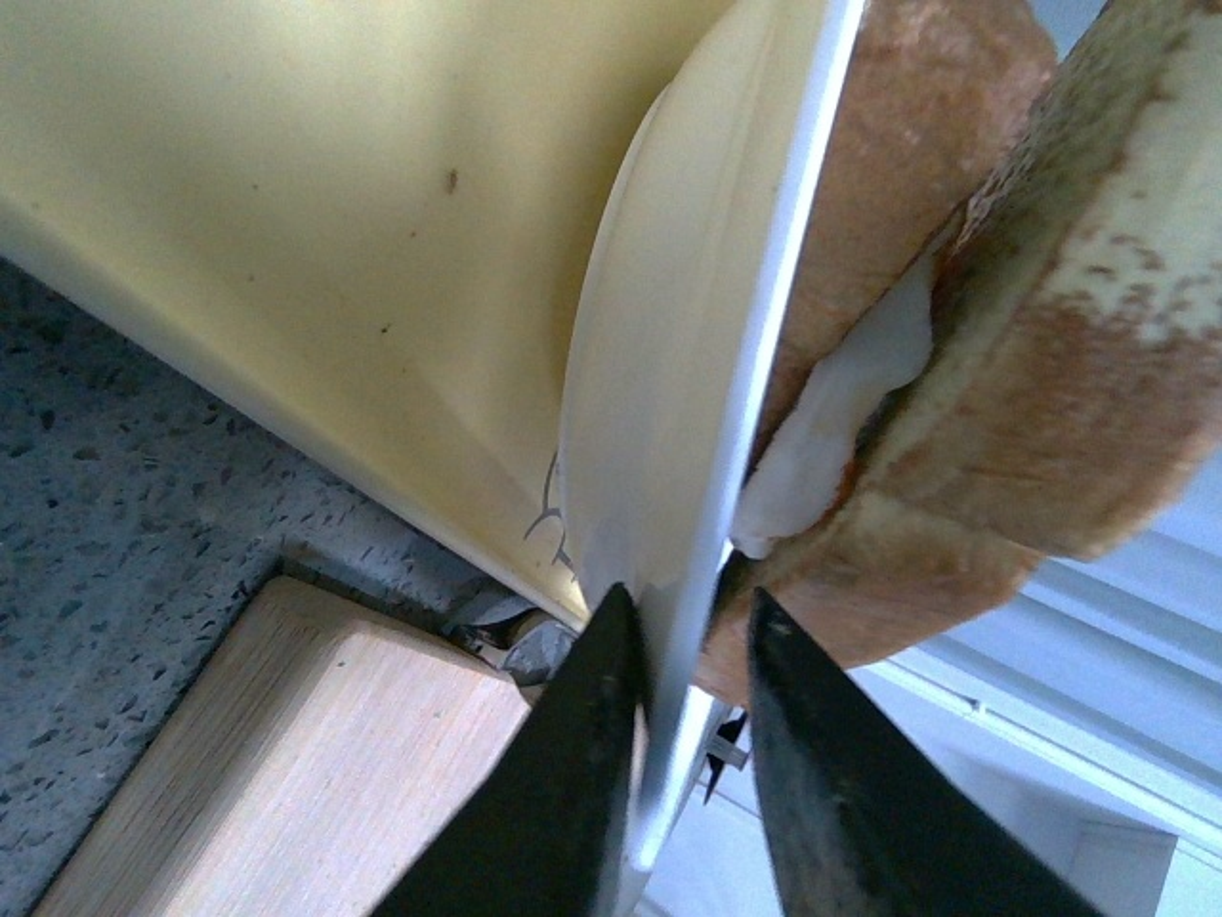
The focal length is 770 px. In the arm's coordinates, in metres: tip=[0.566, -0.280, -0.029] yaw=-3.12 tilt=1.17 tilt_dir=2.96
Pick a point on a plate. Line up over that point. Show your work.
Plate: pixel (711, 295)
Spot straight below the gripper: (350, 490)
Offset right in the picture: about 0.004 m
Offset up in the picture: about 0.043 m
Picture right, in the arm's axes = (cos(yaw), sin(yaw)) = (cos(-3.12), sin(-3.12)) = (-1.000, -0.022)
Picture up, in the arm's axes = (-sin(yaw), cos(yaw)) = (0.022, -1.000)
Move = offset right * picture right + offset up * picture up = 0.004 * (-1.000, -0.022) + 0.043 * (0.022, -1.000) = (-0.003, -0.043) m
New position = tip + move = (0.566, -0.280) + (-0.003, -0.043) = (0.563, -0.323) m
Distance to move = sqrt((-0.003)^2 + (-0.043)^2) = 0.043 m
Lined up before the move (within 0.02 m)? 0.043 >= 0.02, so no
